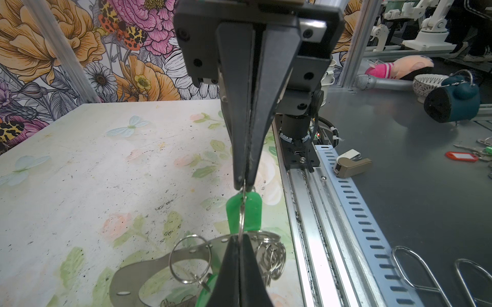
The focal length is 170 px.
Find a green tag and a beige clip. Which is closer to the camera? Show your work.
Green tag: at (255, 223), depth ≈ 11.4 cm
Beige clip: at (349, 167), depth ≈ 31.8 cm
Compare the depths: 11.4 < 31.8
Closer to the camera: green tag
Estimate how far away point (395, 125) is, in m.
0.451
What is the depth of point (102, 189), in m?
0.350
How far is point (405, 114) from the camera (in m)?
0.489
